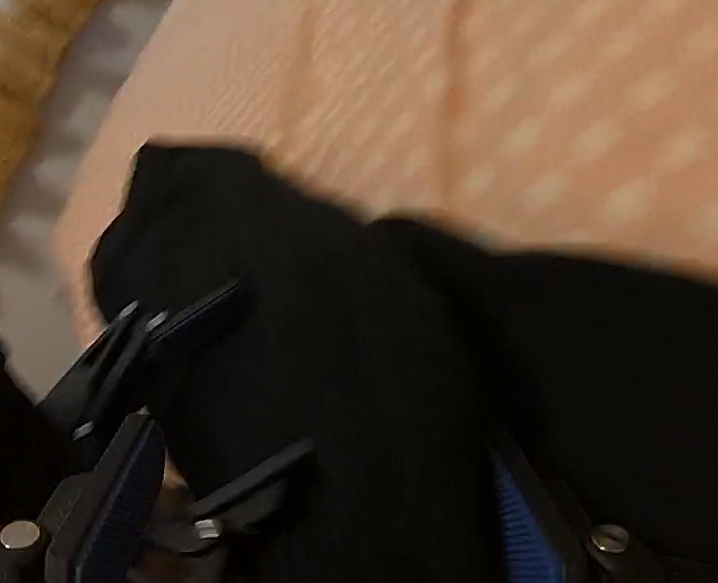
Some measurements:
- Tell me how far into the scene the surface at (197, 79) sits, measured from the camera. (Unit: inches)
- 16.9in.
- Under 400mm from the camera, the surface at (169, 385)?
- Yes.
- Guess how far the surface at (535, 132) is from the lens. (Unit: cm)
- 14.9cm.
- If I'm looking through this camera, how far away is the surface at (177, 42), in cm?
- 57.5cm.
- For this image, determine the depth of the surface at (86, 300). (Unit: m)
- 0.453m.
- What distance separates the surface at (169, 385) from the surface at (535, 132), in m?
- 0.178m.
